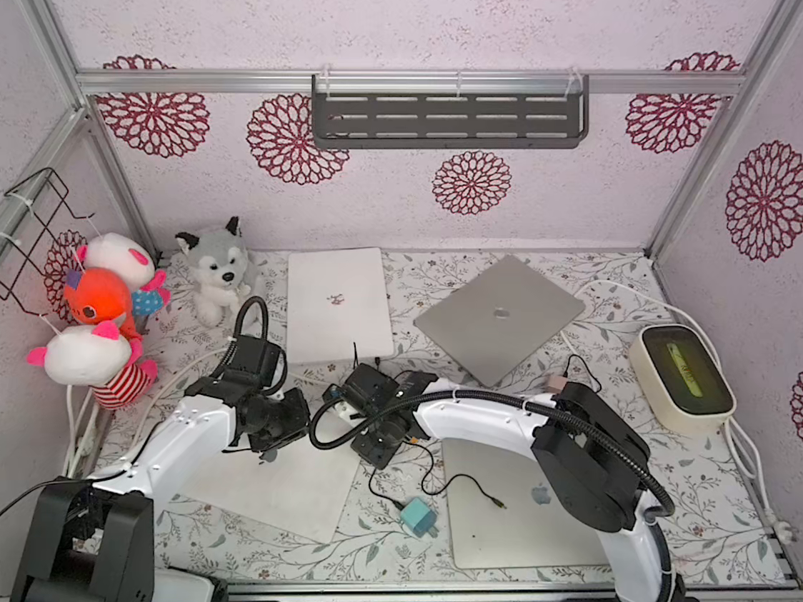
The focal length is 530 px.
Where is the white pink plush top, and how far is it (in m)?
(119, 253), 0.952 m
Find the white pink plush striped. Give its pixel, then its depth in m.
(102, 357), 0.821 m
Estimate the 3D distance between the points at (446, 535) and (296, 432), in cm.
29.5
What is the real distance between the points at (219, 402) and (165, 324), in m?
0.564
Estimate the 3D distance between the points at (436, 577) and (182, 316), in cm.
71.1
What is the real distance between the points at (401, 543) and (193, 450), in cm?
42.7
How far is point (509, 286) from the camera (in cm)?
118.6
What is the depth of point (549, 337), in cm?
107.4
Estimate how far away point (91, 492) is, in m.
0.459
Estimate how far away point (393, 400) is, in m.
0.688
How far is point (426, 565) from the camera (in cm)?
81.6
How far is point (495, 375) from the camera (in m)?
1.018
